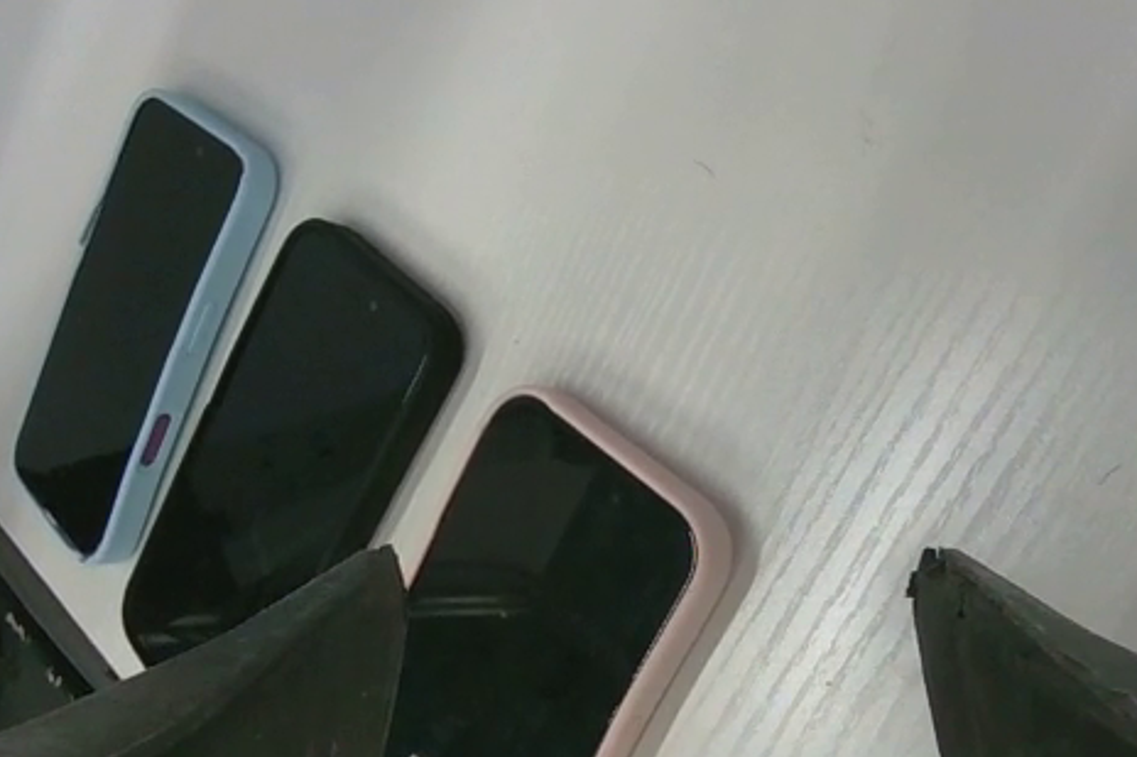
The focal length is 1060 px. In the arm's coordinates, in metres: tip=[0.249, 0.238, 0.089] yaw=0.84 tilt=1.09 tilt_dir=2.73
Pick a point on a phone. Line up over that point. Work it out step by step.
Phone: pixel (180, 216)
Where the gripper would land: (862, 572)
Offset right in the image ~ -0.219 m
Offset up in the image ~ 0.113 m
Image right, in the arm's axes = (cos(yaw), sin(yaw)) = (cos(0.84), sin(0.84)) = (0.667, 0.745)
Image up, in the arm's axes = (-sin(yaw), cos(yaw)) = (-0.745, 0.667)
Move = offset right * image right + offset up * image up = -0.219 * (0.667, 0.745) + 0.113 * (-0.745, 0.667) = (-0.230, -0.088) m
New position = tip + move = (0.249, 0.238) + (-0.230, -0.088) = (0.019, 0.150) m
Distance to move = sqrt((-0.230)**2 + (-0.088)**2) = 0.246 m
Lined up before moving (within 0.02 m)? 0.246 >= 0.02, so no
